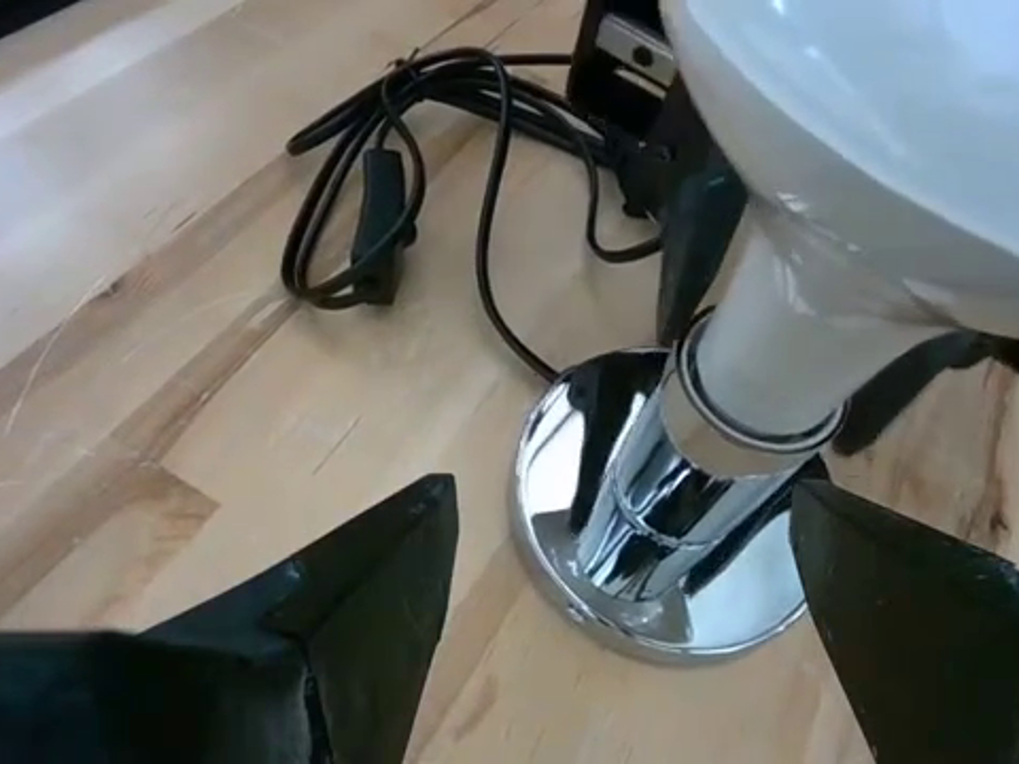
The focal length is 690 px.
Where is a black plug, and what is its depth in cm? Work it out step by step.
Position in the image: (383, 168)
Edge pixels: (359, 223), (415, 231)
Size in pixels = sqrt((415 - 359)^2 + (231 - 223)^2) = 57 px
True size: about 2.0 cm
Depth = focal length * true size / size in pixels = 690 * 2.0 / 57 = 24.2 cm
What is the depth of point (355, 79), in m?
0.312
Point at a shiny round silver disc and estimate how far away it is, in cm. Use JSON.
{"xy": [729, 608], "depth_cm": 19.2}
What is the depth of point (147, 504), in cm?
19.5
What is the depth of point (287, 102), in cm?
29.8
